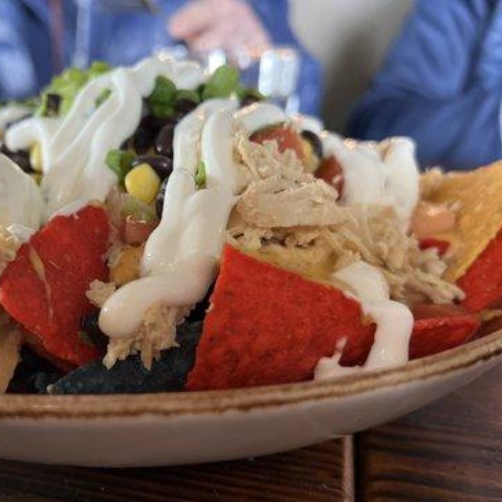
The red tortilla chip at pixel x=273, y=326 sits 0.30 m from the camera.
Seen from the camera, the blue tortilla chip at pixel x=135, y=372 lies at a depth of 0.31 m.
The estimated depth of the surface at x=460, y=421 from the camera is 0.34 m.
From the lens, the surface at x=205, y=273 is about 0.32 m away.
As the crow flies, the blue tortilla chip at pixel x=135, y=372 to the red tortilla chip at pixel x=273, y=326 is 0.04 m.
